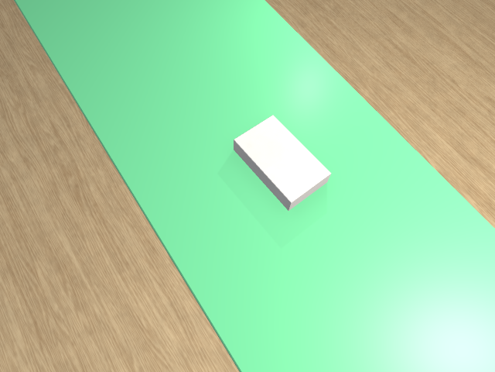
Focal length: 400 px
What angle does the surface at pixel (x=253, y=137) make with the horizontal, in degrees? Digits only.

0

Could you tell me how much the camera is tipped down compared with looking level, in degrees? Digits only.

62

